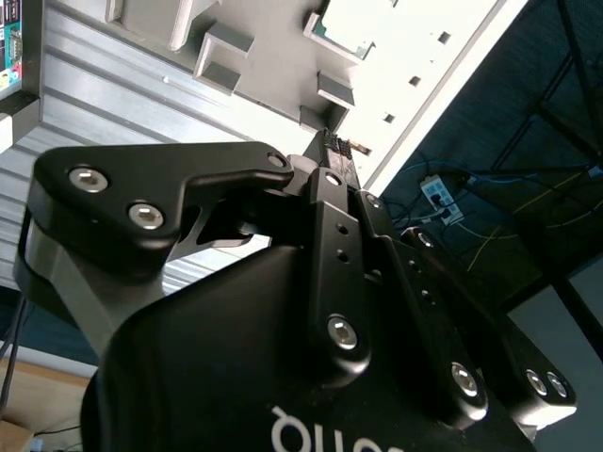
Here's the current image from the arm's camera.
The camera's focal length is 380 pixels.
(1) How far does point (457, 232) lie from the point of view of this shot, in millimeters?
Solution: 1499 millimeters
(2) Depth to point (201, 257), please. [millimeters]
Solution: 480 millimeters
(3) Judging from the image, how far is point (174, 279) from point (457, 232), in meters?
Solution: 1.278 meters
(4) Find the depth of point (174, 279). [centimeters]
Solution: 50.6 centimeters
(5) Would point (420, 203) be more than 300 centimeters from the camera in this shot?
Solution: Nope
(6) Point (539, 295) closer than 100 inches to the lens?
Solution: Yep
